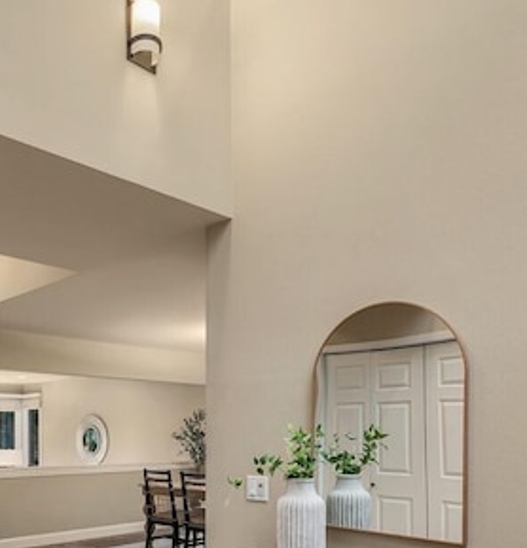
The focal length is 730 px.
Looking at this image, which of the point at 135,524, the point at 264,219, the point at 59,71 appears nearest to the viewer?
the point at 59,71

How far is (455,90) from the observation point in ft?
9.93

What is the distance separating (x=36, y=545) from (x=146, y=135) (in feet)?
19.9

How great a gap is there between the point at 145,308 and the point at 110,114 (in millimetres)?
3420

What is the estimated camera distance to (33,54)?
275cm

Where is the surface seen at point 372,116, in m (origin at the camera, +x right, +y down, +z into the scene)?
(0.45, -0.69, 3.27)

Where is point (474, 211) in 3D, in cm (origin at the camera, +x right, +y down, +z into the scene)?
(78, -24, 294)

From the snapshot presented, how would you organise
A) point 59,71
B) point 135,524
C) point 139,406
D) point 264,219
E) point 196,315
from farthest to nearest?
1. point 139,406
2. point 135,524
3. point 196,315
4. point 264,219
5. point 59,71

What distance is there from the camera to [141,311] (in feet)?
21.3

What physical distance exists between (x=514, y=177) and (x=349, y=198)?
71 cm

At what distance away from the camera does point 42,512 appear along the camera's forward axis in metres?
7.88

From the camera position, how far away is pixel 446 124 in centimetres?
305

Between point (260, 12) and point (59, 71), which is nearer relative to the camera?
point (59, 71)

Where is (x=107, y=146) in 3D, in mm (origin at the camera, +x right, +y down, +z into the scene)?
(-675, -545, 3033)

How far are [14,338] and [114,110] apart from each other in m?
4.71

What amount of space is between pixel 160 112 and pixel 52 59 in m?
0.64

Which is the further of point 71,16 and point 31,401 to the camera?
point 31,401

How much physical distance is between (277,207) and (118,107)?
36.5 inches

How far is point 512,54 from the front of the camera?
288cm

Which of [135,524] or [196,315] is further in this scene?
[135,524]

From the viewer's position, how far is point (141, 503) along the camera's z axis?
9.43 m

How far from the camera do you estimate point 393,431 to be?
3.09 metres

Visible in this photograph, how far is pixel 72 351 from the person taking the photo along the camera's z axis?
7.93m
